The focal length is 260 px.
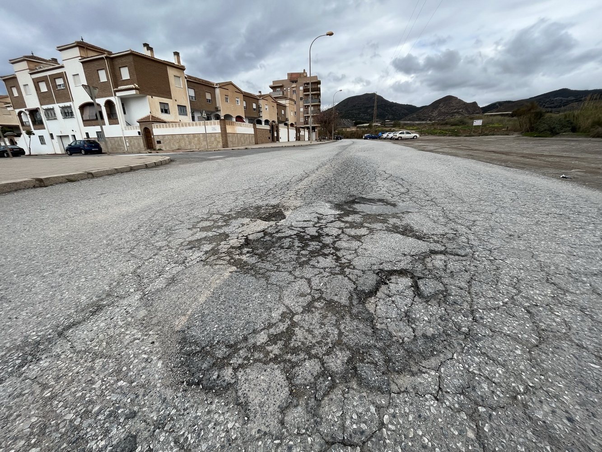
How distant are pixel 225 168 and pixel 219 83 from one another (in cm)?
3330

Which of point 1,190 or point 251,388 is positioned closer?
point 251,388

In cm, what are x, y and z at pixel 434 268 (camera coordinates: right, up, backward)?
(117, -37, -227)

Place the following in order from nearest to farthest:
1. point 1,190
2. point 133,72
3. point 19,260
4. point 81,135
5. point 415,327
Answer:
1. point 415,327
2. point 19,260
3. point 1,190
4. point 133,72
5. point 81,135

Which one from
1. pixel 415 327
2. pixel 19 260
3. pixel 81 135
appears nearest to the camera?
pixel 415 327

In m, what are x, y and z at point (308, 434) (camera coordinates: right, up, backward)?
(0.03, -0.86, -1.07)

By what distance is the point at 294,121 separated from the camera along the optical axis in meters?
59.4

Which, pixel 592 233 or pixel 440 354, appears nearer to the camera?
pixel 440 354

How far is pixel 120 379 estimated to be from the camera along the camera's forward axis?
131 centimetres

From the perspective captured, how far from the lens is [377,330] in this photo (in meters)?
1.60

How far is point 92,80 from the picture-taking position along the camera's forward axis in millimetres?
28219

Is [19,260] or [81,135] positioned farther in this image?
[81,135]

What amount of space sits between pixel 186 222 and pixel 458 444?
138 inches

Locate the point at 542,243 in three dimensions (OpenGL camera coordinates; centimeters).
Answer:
(247, -18, -267)

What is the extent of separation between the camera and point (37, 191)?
5832mm

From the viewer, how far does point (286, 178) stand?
6668mm

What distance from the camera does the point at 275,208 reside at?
4.15 m

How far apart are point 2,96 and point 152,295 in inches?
2833

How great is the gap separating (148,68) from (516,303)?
117ft

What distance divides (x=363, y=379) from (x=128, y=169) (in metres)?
10.4

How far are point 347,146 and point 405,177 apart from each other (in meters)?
16.6

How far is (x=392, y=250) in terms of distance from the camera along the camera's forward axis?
2631 millimetres

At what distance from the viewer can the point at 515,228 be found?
122 inches
